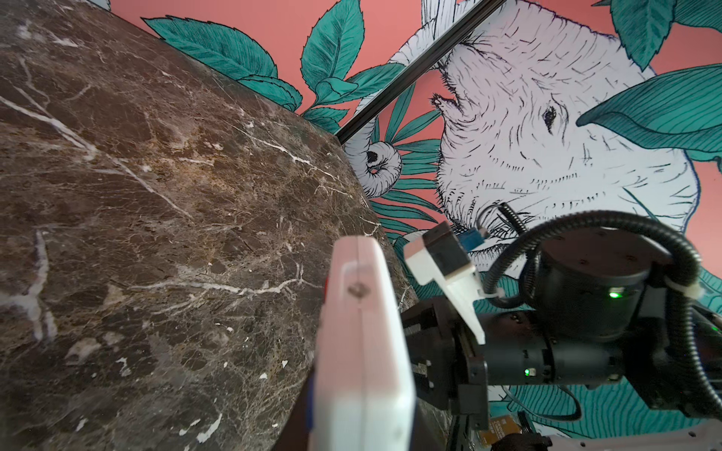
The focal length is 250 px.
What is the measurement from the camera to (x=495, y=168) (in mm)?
655

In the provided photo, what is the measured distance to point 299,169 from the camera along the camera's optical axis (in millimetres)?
506

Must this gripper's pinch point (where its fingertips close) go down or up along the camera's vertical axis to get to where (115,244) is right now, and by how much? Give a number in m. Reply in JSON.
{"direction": "up", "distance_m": 0.030}

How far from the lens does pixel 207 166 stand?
0.323 m

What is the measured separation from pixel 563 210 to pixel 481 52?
433 millimetres

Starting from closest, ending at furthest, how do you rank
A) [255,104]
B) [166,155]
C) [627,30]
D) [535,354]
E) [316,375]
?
[316,375]
[535,354]
[166,155]
[255,104]
[627,30]

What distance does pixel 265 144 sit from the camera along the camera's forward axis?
1.495 feet

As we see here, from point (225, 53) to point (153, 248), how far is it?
40.1 centimetres

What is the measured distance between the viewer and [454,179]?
2.307ft

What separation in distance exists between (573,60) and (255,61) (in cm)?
70.9

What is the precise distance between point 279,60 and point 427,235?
1.667 ft

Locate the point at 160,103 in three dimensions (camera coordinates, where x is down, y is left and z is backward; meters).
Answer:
(-0.132, 0.239, -0.313)

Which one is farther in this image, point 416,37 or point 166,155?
point 416,37

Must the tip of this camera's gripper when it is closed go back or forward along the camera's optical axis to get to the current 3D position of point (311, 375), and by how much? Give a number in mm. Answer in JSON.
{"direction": "back", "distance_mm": 21}

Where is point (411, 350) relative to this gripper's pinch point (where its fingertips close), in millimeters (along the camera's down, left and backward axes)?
(58, -51, -127)

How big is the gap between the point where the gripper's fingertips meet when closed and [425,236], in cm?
14.0

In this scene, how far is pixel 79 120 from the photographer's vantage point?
0.230 metres

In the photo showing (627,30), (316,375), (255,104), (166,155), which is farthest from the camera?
(627,30)

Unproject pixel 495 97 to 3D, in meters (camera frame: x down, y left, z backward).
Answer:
(-0.292, -0.369, -0.659)

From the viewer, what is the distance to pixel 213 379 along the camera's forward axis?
0.704 feet

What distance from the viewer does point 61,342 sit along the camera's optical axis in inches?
6.29

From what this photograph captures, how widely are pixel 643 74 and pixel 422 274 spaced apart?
70.7cm

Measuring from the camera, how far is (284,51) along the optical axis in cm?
52.5

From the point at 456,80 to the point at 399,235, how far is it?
0.439m

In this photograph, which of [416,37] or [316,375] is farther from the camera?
[416,37]

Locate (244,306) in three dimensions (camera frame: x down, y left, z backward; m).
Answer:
(0.089, 0.116, -0.270)

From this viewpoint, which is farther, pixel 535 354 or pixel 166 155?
pixel 166 155
